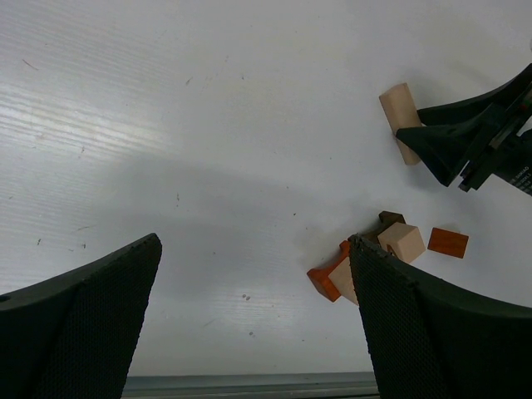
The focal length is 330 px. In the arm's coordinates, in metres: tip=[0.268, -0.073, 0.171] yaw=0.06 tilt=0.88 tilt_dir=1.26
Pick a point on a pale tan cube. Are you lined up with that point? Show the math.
Pale tan cube: at (401, 240)
Going straight down, the gripper lands at: (188, 206)
Gap right in the image ~ 0.196 m
Gap up in the image ~ -0.034 m
Image right, in the arm's axes = (cos(yaw), sin(yaw)) = (cos(0.06), sin(0.06)) = (0.998, 0.060)
Image up, in the arm's axes = (-sin(yaw), cos(yaw)) = (-0.060, 0.998)
Move = gap right * image right + gap up * image up = 0.196 * (0.998, 0.060) + (-0.034) * (-0.060, 0.998) = (0.198, -0.022) m
Target = tip + move = (0.268, -0.073) + (0.198, -0.022) = (0.466, -0.095) m
Distance to move = sqrt(0.198**2 + (-0.022)**2) = 0.199 m
Lined up (within 0.02 m)? 0.199 >= 0.02, so no
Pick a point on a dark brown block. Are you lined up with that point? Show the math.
Dark brown block: at (447, 243)
Going straight down, the gripper lands at: (188, 206)
Gap right in the image ~ 0.320 m
Gap up in the image ~ -0.054 m
Image right, in the arm's axes = (cos(yaw), sin(yaw)) = (cos(0.06), sin(0.06)) = (0.998, 0.060)
Image up, in the arm's axes = (-sin(yaw), cos(yaw)) = (-0.060, 0.998)
Move = gap right * image right + gap up * image up = 0.320 * (0.998, 0.060) + (-0.054) * (-0.060, 0.998) = (0.323, -0.035) m
Target = tip + move = (0.268, -0.073) + (0.323, -0.035) = (0.591, -0.108) m
Distance to move = sqrt(0.323**2 + (-0.035)**2) = 0.325 m
Lined up (within 0.02 m)? 0.325 >= 0.02, so no
